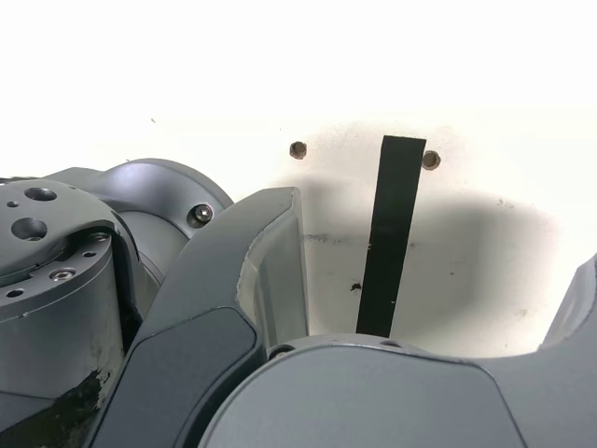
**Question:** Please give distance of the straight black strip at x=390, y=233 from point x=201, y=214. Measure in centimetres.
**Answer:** 9.9 cm

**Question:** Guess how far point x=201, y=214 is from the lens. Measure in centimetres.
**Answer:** The depth is 18.9 cm.

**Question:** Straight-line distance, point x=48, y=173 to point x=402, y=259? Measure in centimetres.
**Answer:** Estimated: 20.8 cm.

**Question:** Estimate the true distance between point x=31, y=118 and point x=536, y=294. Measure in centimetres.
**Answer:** My estimate is 29.0 cm.

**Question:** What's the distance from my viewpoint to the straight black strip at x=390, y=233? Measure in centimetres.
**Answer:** It's roughly 19.1 cm from the lens.

